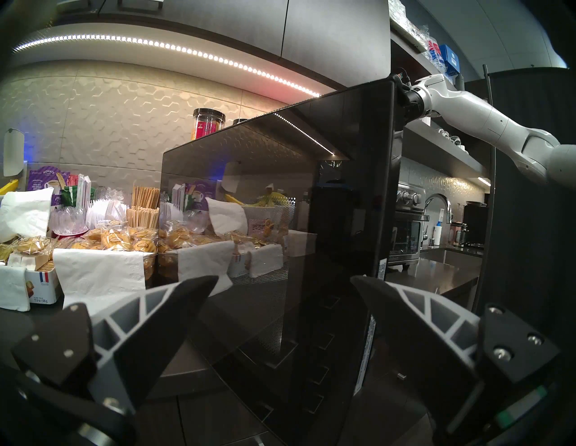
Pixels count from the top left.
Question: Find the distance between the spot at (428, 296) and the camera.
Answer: About 0.076 meters.

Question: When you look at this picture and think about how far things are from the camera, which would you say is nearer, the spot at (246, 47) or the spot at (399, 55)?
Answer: The spot at (246, 47).

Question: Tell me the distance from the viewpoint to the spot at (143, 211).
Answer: About 0.576 meters.

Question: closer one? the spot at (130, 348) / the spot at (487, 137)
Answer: The spot at (130, 348).

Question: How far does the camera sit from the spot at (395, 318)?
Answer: About 0.079 meters.

